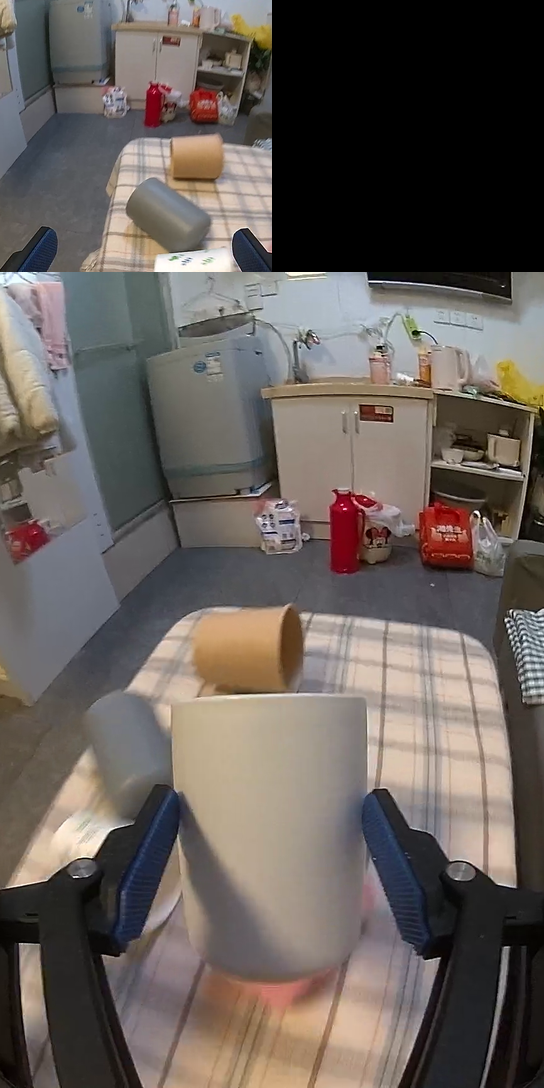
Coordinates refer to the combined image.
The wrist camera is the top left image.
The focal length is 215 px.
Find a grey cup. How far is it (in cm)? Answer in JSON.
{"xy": [168, 214], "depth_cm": 25.6}
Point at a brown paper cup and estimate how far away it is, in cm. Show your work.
Location: (196, 157)
Endpoints: (170, 157), (224, 157)
Size in the image = 224 − 170 = 54 px
Real size ≈ 9.3 cm
Depth = focal length × real size ÷ size in the image = 215 × 9.3 ÷ 54 = 37.0 cm
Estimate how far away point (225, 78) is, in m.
1.889
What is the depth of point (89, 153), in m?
1.372
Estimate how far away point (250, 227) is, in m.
0.314
